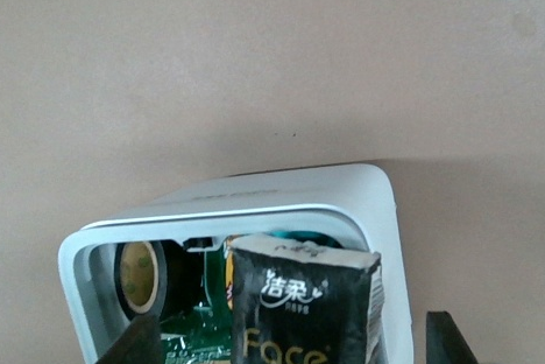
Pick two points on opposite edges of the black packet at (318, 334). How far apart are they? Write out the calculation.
Physical size ≈ 5.6 cm
Edge pixels: (232, 334), (381, 334)
Apparent size = 381 - 232 = 149 px
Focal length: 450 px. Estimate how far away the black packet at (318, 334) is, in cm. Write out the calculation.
Distance = focal length * physical size / apparent size = 450 * 5.6 / 149 = 16.9 cm
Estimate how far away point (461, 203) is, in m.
0.278
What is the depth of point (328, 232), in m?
0.175
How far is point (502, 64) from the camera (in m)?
0.257
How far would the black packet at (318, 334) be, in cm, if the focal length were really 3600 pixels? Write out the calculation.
Distance = focal length * physical size / apparent size = 3600 * 5.6 / 149 = 135.3 cm
